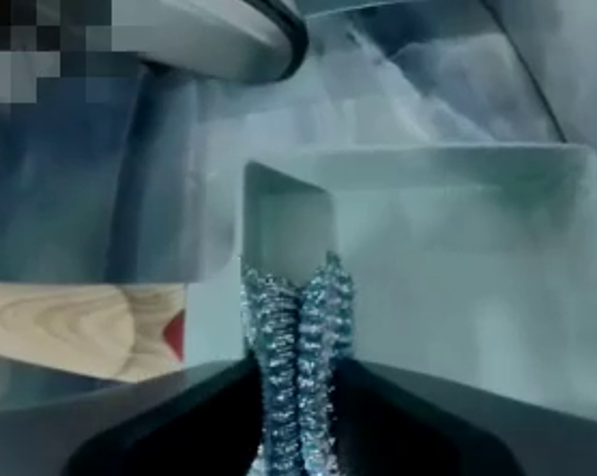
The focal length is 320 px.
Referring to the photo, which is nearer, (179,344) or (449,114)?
(179,344)

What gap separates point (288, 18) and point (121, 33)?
5.6 cm

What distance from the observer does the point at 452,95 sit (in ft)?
0.68

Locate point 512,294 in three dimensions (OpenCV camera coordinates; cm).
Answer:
(11.5, 3.3, 15.6)

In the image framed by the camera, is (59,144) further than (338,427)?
Yes

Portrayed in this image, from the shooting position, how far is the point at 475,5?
0.23 meters

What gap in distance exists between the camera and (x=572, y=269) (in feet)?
0.48

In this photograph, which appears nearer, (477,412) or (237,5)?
(477,412)

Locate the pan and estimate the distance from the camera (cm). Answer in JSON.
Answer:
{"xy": [503, 292], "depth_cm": 15.7}

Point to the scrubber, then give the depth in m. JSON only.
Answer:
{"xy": [299, 314], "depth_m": 0.114}

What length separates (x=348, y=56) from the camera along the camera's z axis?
9.36 inches

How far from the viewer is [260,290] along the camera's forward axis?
11.7 centimetres

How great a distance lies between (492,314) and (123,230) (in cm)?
25.6

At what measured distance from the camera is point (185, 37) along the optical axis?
0.09 meters

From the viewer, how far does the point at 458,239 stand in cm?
16.7

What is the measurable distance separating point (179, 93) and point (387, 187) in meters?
0.21

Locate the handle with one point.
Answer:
(33, 322)

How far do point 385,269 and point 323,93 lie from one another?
147mm

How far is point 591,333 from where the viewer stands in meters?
0.13

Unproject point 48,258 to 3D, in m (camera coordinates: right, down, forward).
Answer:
(-0.159, 0.016, 0.179)
